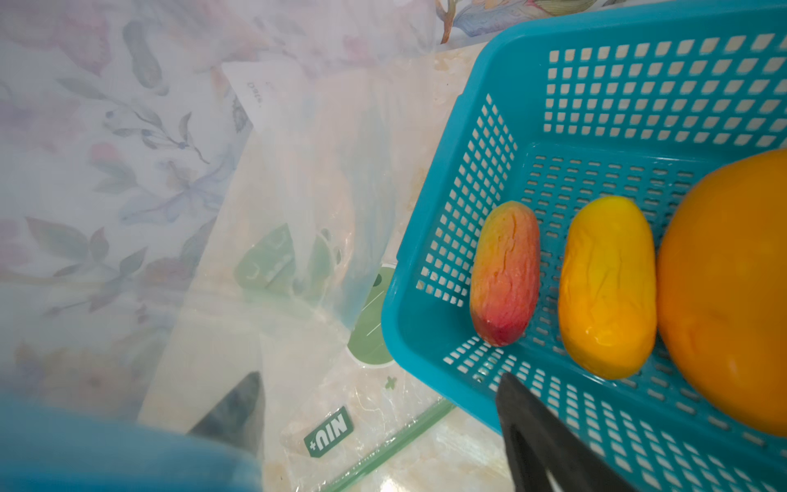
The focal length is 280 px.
Q: what is distance between the red-tinged mango seen at (x=504, y=272) and the teal basket seen at (x=426, y=272)
A: ~6.1 centimeters
Q: What is the maximum extent of the red-tinged mango?
A: ~11.1 centimeters
